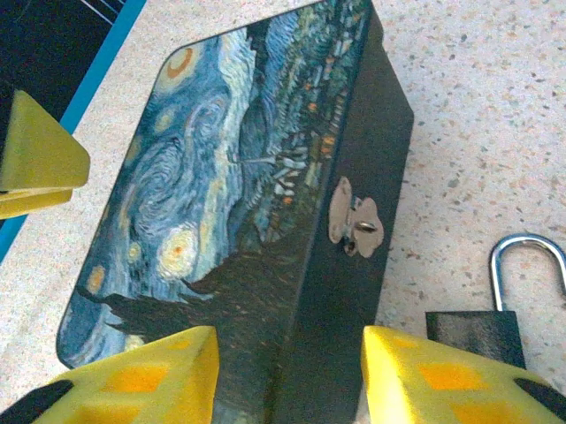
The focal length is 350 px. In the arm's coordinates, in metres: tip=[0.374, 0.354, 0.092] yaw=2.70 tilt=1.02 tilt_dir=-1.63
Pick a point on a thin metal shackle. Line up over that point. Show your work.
Thin metal shackle: at (528, 256)
Going straight down, the gripper lands at: (306, 346)
Offset right in the image ≈ 0.064 m
Offset up in the image ≈ 0.035 m
Image right, in the arm's axes = (cos(yaw), sin(yaw)) = (cos(2.70), sin(2.70)) = (-0.904, 0.427)
Image up, in the arm's axes = (-sin(yaw), cos(yaw)) = (-0.427, -0.904)
Move = offset right * image right + offset up * image up = 0.064 * (-0.904, 0.427) + 0.035 * (-0.427, -0.904) = (-0.073, -0.004) m
Goal = tip + move = (0.374, 0.354) + (-0.073, -0.004) = (0.301, 0.350) m
Distance to move = sqrt((-0.073)^2 + (-0.004)^2) = 0.073 m
Lined up before moving (within 0.02 m)? 0.073 >= 0.02, so no
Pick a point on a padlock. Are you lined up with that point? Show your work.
Padlock: at (475, 334)
Going straight down, the gripper lands at: (306, 346)
Offset right in the image ≈ 0.040 m
Offset up in the image ≈ 0.006 m
Image right, in the arm's axes = (cos(yaw), sin(yaw)) = (cos(2.70), sin(2.70)) = (-0.904, 0.427)
Image up, in the arm's axes = (-sin(yaw), cos(yaw)) = (-0.427, -0.904)
Move = offset right * image right + offset up * image up = 0.040 * (-0.904, 0.427) + 0.006 * (-0.427, -0.904) = (-0.039, 0.012) m
Goal = tip + move = (0.374, 0.354) + (-0.039, 0.012) = (0.335, 0.366) m
Distance to move = sqrt((-0.039)^2 + 0.012^2) = 0.041 m
Lined up (within 0.02 m)? 0.041 >= 0.02, so no
